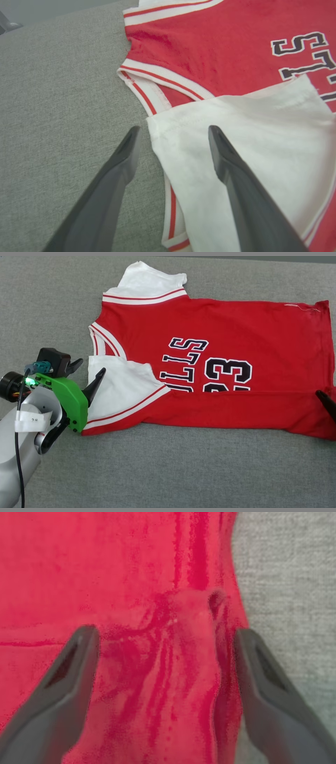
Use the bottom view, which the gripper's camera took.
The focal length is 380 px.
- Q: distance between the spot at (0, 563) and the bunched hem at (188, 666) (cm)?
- 8.3 centimeters
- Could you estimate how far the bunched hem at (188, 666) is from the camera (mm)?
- 103 millimeters
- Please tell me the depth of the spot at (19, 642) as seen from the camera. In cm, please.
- 12.9 centimeters
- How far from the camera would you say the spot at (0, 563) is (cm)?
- 13.6 centimeters
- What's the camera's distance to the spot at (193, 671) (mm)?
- 102 millimeters
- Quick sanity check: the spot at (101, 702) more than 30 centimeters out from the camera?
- no
